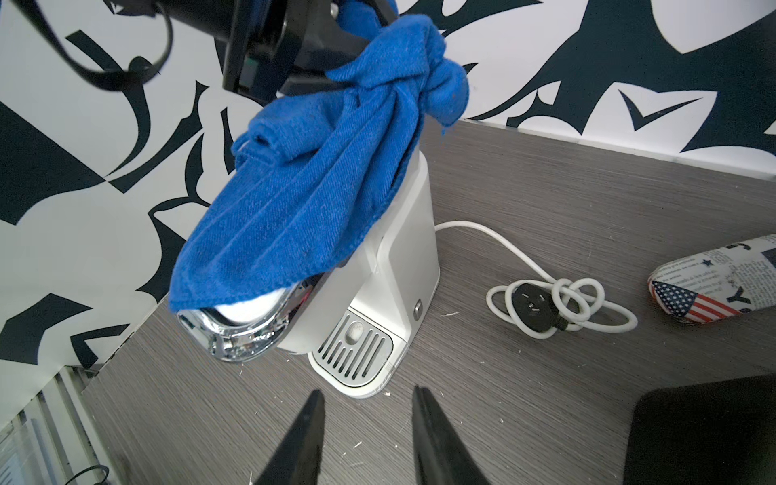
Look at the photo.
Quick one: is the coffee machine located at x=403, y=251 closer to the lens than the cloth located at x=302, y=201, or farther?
farther
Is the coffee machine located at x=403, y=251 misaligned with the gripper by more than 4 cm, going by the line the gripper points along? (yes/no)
no
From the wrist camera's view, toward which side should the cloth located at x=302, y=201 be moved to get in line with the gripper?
right
